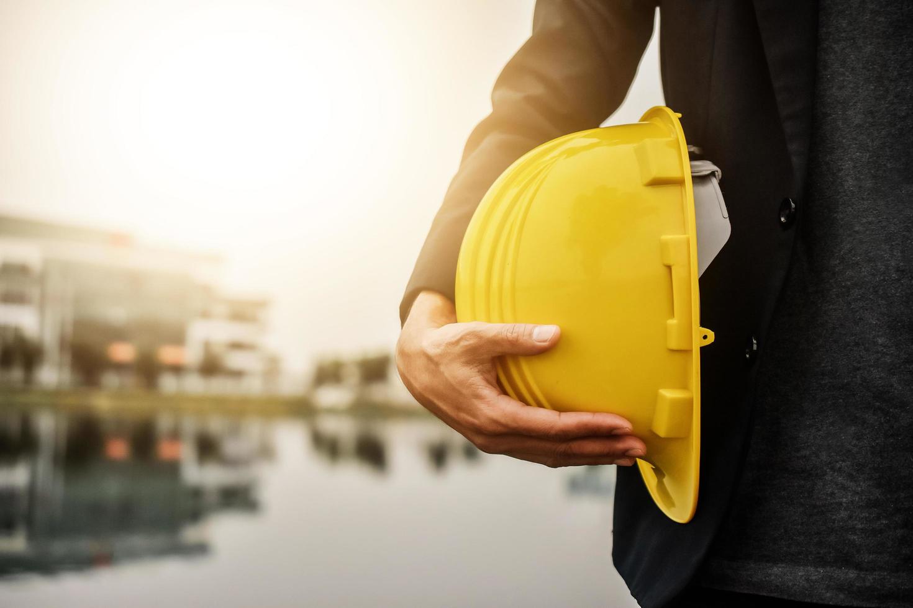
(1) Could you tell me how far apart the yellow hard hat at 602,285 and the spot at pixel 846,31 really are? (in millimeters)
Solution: About 219 millimeters.
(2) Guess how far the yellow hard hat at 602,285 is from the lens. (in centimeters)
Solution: About 49.4 centimeters.
